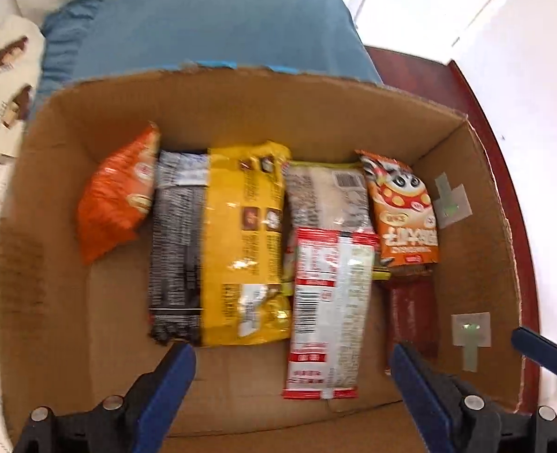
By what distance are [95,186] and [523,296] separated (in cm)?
190.7

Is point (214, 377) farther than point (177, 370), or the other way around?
point (214, 377)

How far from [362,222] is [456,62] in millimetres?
2209

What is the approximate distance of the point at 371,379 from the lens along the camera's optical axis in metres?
0.214

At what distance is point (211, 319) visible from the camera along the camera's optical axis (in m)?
0.183

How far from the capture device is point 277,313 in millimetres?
203

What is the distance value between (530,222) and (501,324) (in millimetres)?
1676

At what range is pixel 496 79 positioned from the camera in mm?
1253

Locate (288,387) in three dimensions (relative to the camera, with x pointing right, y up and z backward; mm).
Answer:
(7, -125, -199)

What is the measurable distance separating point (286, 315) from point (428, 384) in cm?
14.0

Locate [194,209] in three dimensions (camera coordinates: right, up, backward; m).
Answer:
(-0.060, 0.013, -0.199)

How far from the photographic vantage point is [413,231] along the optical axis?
8.91 inches

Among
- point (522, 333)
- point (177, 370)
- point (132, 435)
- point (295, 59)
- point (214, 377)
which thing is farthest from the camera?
point (295, 59)

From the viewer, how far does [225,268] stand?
19.3 cm

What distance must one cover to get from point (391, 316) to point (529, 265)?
5.676ft

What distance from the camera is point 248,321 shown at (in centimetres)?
19.2

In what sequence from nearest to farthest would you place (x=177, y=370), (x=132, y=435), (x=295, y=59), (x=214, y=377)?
(x=132, y=435)
(x=177, y=370)
(x=214, y=377)
(x=295, y=59)

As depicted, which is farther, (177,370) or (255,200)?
(255,200)

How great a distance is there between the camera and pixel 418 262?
8.90 inches

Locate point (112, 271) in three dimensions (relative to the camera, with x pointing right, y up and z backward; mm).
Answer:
(-137, -32, -204)

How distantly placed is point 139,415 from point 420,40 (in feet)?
7.061

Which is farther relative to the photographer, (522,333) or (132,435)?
(522,333)

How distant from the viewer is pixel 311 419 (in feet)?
0.643
